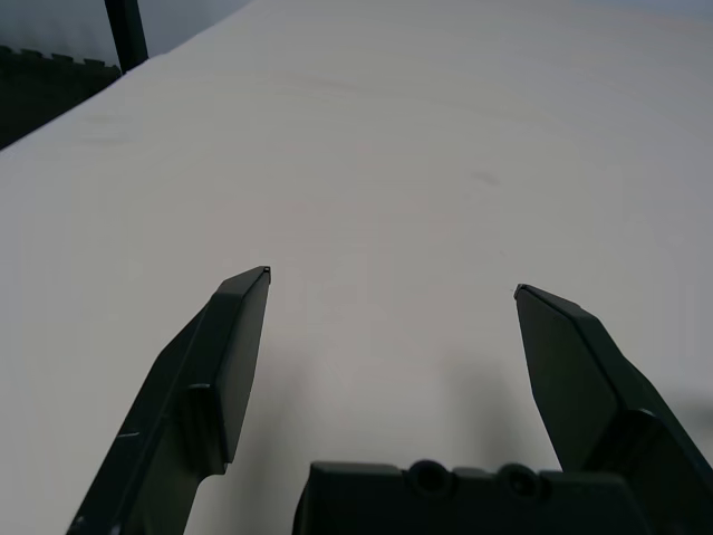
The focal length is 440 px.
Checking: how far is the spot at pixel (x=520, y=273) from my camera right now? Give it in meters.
I'd say 0.219 meters.
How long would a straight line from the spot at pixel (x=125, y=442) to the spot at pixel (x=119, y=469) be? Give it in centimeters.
About 0.5 centimeters apart.
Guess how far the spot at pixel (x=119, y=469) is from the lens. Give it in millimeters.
Close to 64 millimeters.
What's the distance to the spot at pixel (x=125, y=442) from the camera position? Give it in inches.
It's 2.7 inches away.
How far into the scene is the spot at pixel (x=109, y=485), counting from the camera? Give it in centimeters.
6.2 centimeters.
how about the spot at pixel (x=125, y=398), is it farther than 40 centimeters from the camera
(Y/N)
N
